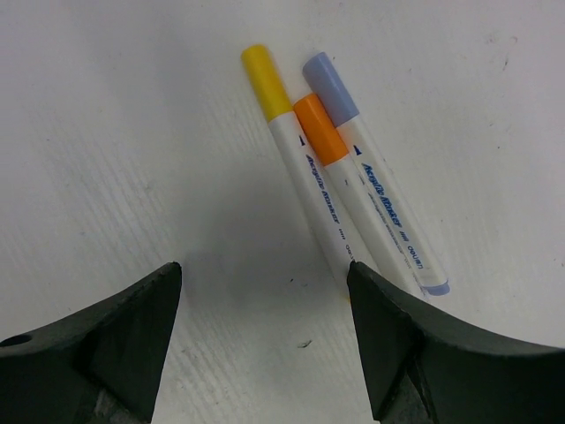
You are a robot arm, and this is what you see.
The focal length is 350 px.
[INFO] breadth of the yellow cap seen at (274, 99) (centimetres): 1.2
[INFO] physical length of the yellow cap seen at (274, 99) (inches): 1.2
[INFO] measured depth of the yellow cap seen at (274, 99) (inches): 5.7
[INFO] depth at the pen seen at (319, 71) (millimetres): 147
